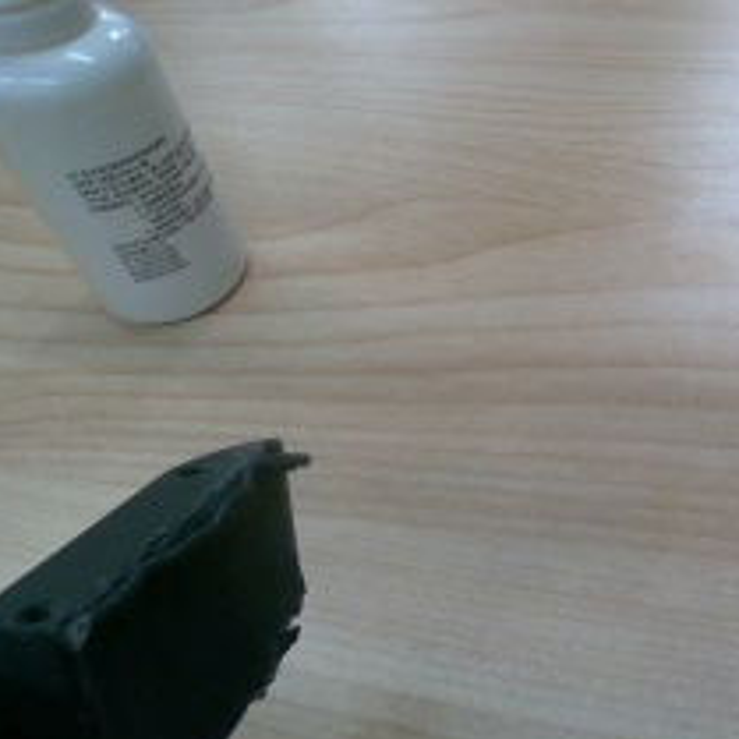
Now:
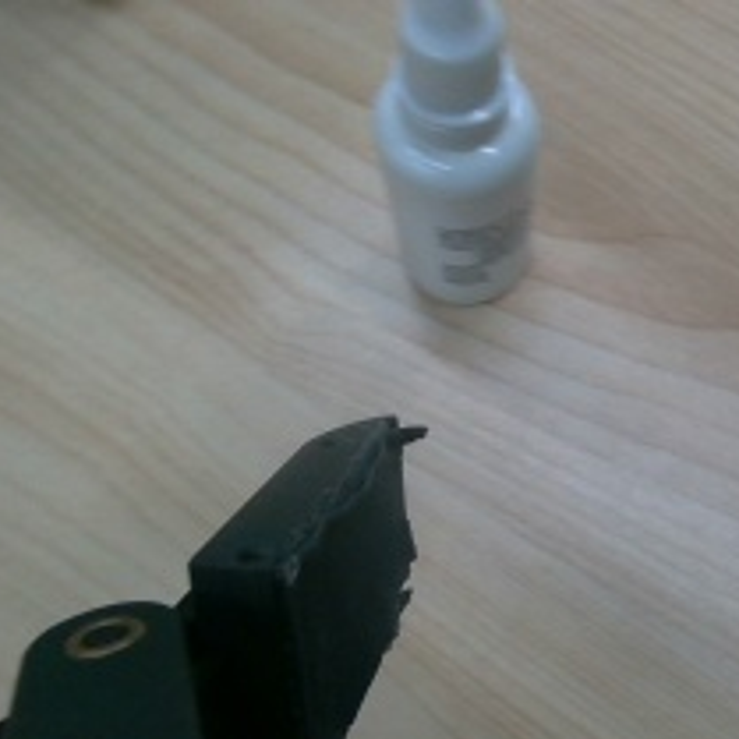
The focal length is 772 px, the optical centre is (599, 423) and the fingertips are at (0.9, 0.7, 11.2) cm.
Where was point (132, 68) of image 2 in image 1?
out of view
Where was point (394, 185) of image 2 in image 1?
out of view
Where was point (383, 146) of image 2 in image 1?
out of view
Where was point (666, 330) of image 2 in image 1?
[422, 271]
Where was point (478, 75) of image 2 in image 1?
out of view
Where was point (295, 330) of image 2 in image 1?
out of view
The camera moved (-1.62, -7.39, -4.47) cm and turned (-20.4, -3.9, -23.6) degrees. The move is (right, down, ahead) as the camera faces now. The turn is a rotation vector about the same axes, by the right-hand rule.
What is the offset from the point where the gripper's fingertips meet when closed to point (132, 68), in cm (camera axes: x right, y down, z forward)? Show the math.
Match in image 1: out of view, so can't triangulate
Depth ~ 18.9 cm
Right of the camera ~ -11.6 cm
Down from the camera ~ -8.8 cm
From the fingertips = (right, down, depth) - fingertips = (-11.6, -8.8, 18.9) - (0.9, 0.7, 11.2) = (-12.5, -9.5, 7.7) cm
Between the fingers? no
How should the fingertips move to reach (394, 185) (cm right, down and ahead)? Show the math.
Match in image 1: out of view, so can't triangulate
Depth ~ 14.4 cm
Right of the camera = (x - centre x) * depth / focal length = (394 - 599) * 14.4 / 772 = -3.8 cm
Down from the camera = (y - centre y) * depth / focal length = (185 - 423) * 14.4 / 772 = -4.4 cm
From the fingertips = (right, down, depth) - fingertips = (-3.8, -4.4, 14.4) - (0.9, 0.7, 11.2) = (-4.7, -5.1, 3.2) cm
Between the fingers? no
